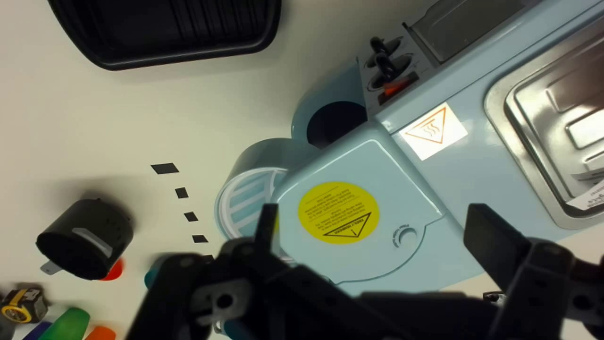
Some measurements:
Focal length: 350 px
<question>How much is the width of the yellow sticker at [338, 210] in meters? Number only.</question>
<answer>0.066</answer>
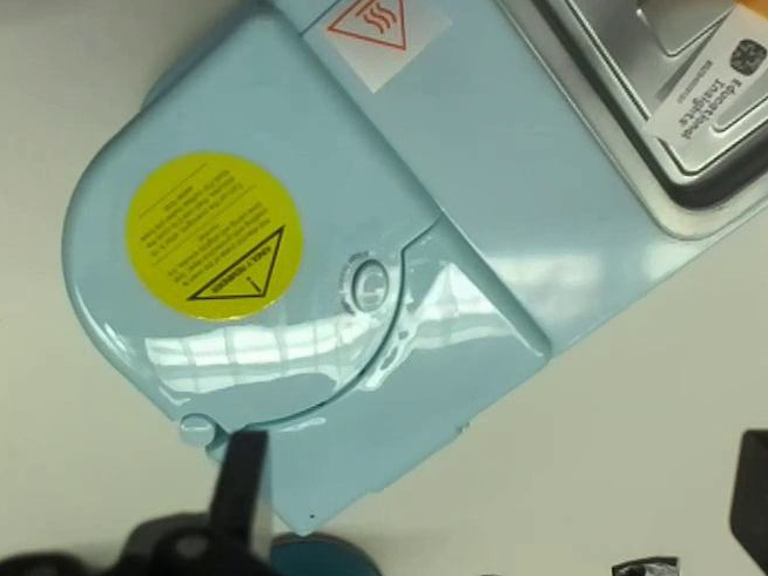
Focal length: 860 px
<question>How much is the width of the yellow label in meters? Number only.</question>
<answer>0.065</answer>
